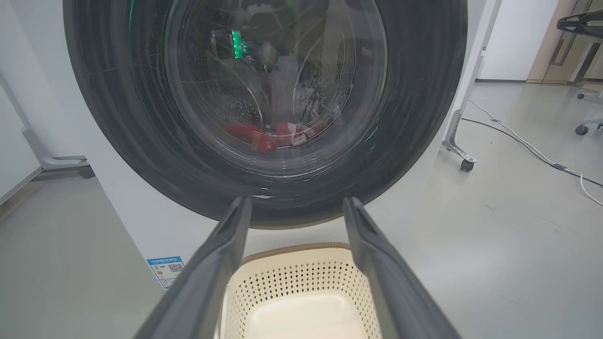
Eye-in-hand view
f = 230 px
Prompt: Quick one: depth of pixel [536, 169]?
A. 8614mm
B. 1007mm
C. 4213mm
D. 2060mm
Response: B

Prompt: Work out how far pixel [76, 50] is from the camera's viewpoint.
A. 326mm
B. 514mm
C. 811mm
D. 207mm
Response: D

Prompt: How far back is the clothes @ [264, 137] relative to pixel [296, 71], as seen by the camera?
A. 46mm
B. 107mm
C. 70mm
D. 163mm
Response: C

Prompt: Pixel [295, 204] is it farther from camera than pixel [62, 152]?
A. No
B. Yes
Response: A

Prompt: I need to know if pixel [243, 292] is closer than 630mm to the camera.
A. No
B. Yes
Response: B

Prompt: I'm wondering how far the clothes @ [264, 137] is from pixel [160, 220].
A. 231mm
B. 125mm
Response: A

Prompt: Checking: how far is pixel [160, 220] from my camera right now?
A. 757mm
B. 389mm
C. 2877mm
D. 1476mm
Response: B

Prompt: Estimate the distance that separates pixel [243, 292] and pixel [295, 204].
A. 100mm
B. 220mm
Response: B

